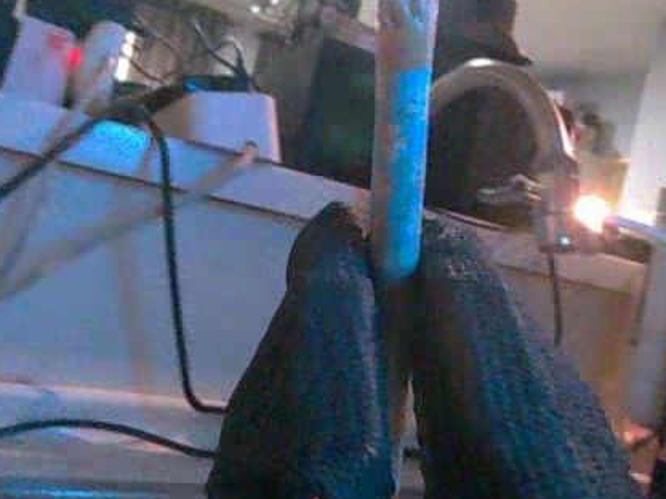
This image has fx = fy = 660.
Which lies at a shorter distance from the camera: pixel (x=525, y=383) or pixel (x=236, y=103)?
Pixel (x=525, y=383).
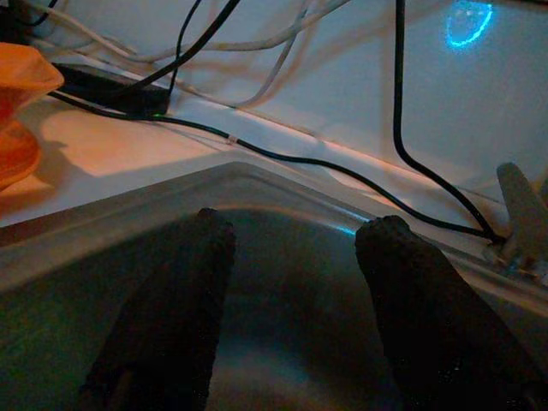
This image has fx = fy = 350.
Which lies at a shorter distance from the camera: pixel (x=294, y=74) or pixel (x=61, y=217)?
Pixel (x=61, y=217).
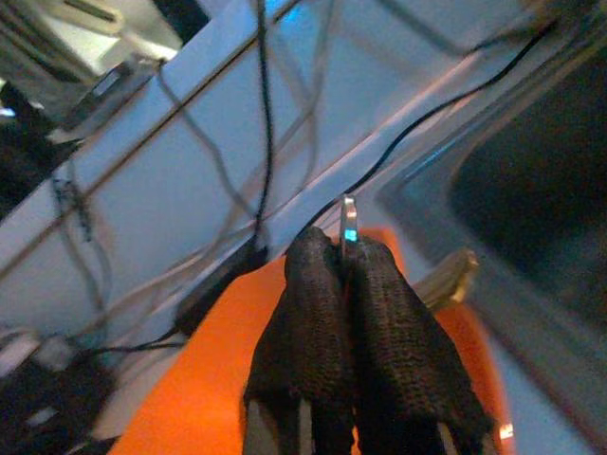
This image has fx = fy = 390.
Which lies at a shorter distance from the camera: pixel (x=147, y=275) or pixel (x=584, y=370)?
Pixel (x=584, y=370).
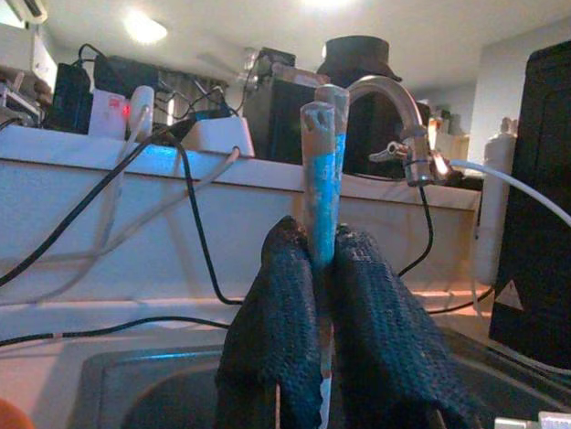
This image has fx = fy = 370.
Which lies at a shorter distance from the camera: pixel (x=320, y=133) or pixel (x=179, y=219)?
Pixel (x=320, y=133).
